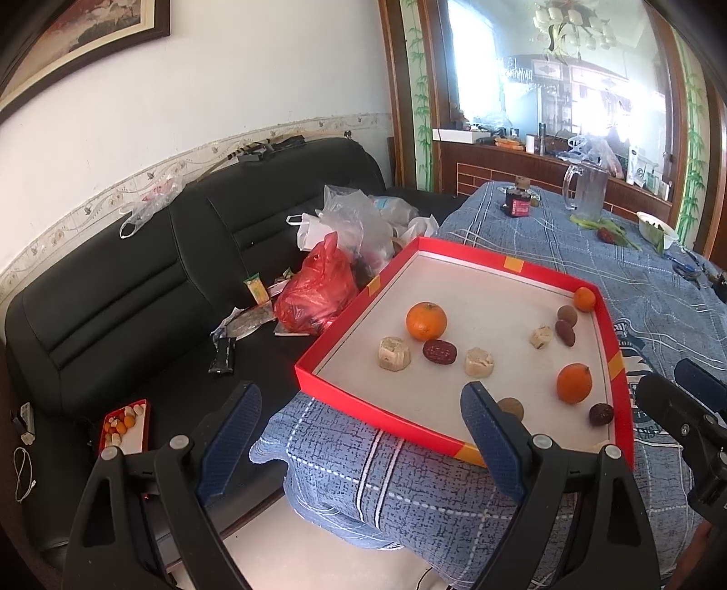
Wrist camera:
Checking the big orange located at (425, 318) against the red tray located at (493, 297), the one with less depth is the big orange.
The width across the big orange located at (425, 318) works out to thirty-four millimetres.
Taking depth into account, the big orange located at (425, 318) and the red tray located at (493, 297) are one hundred sixteen millimetres apart.
